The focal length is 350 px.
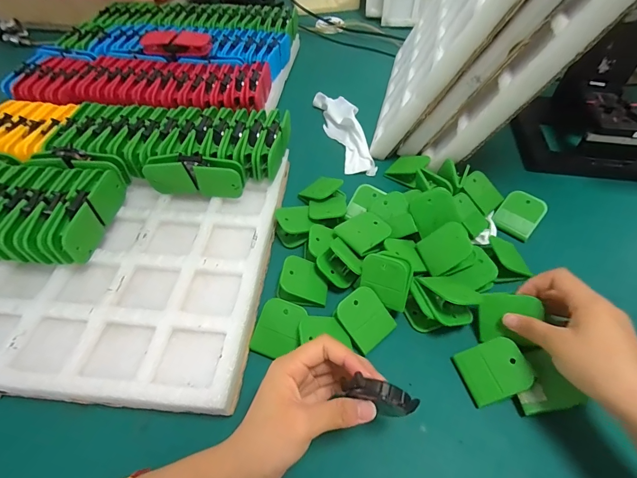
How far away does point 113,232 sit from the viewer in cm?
41.3

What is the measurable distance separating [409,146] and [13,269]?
1.708 feet

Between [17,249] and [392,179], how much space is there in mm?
446

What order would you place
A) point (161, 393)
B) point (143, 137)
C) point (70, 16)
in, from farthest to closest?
point (70, 16) → point (143, 137) → point (161, 393)

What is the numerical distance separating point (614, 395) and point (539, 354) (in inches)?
2.94

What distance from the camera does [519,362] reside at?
1.012 feet

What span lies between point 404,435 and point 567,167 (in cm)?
44.0

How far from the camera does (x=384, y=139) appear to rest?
0.515 metres

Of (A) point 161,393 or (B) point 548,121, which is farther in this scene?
(B) point 548,121

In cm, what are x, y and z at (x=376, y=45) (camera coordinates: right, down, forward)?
(13.2, -43.7, 78.2)

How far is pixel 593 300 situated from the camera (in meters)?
0.276

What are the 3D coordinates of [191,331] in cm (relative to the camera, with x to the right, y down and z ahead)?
(-12.2, 8.9, 33.2)

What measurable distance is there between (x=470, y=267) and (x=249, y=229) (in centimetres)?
25.1

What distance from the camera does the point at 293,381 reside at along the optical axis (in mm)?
257

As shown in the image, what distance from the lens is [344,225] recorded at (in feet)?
1.352

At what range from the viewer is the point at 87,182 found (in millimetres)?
389

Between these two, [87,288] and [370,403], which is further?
[87,288]

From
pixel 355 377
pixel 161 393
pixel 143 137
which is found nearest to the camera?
pixel 355 377

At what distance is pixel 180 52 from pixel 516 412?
2.224ft

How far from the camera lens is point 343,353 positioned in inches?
10.48

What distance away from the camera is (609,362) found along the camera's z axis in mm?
242

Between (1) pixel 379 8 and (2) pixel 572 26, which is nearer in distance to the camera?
(2) pixel 572 26

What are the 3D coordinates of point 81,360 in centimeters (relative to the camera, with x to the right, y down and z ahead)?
(-21.6, 11.0, 31.6)
